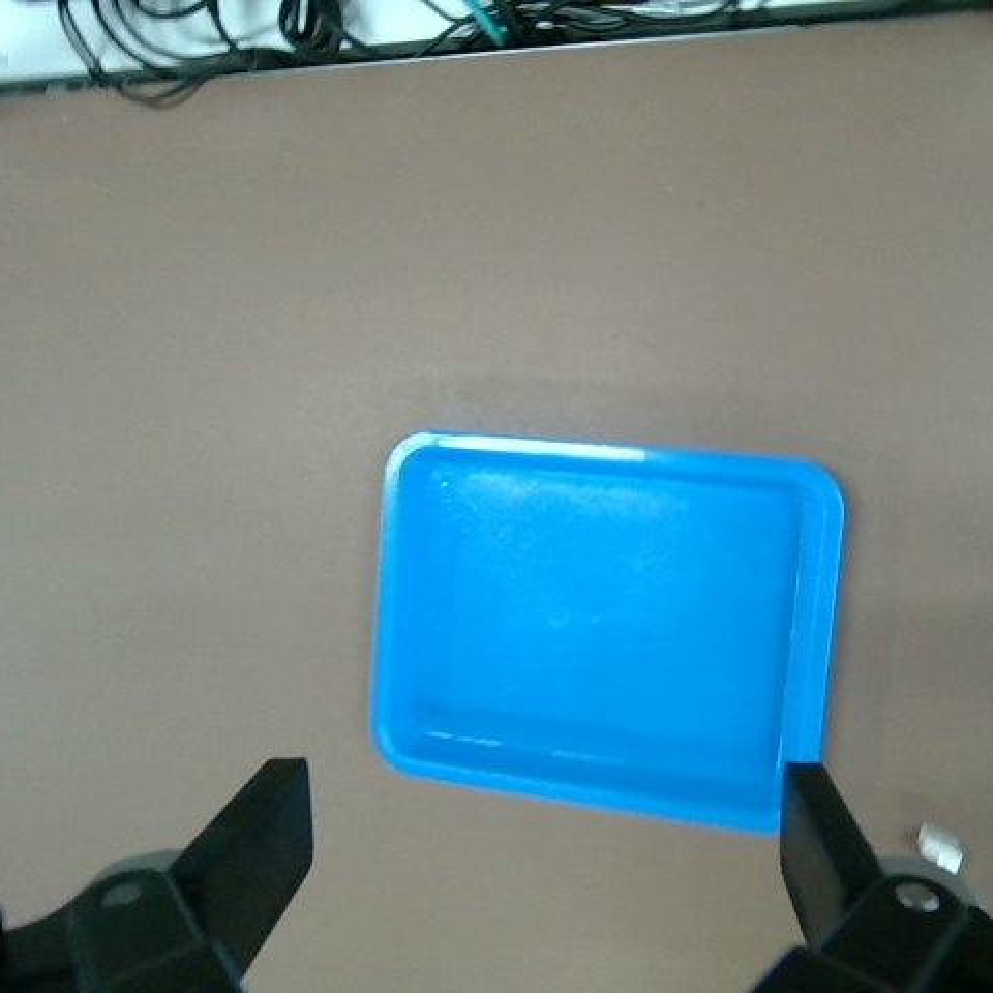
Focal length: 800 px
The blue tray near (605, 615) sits 43.7 cm from the gripper's fingertips.
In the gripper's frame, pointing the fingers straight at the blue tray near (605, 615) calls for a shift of 1.6 cm to the right and 5.8 cm down.
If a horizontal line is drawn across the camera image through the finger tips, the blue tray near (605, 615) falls above it.
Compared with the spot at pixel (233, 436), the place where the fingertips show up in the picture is lower.
